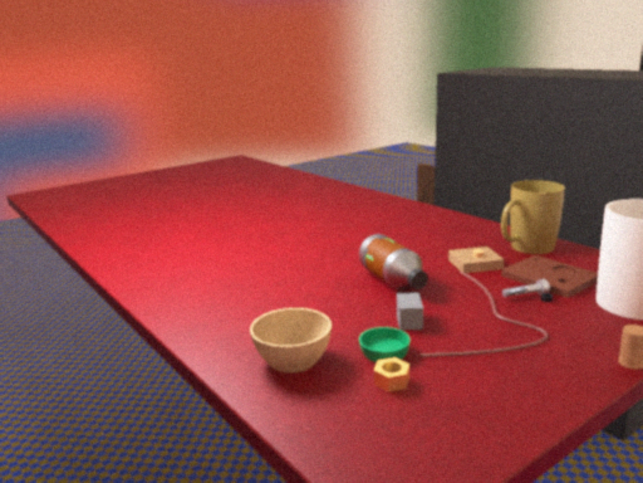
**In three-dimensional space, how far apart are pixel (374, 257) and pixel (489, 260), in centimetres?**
Around 20.6 cm.

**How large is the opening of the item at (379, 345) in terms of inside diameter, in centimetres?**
Around 6.2 cm.

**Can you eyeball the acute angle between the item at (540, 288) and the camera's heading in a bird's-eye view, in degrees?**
Around 76°.

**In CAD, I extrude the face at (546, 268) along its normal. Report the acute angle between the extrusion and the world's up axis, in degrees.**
Around 1°.

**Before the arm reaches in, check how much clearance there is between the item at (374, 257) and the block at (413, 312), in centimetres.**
Around 4.1 cm.

